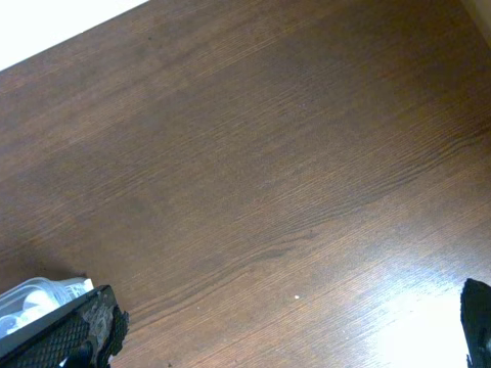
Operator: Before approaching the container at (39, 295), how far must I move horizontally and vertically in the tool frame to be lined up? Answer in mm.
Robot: Left 247 mm, down 177 mm
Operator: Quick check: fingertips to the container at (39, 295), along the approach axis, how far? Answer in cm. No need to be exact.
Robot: Around 19 cm
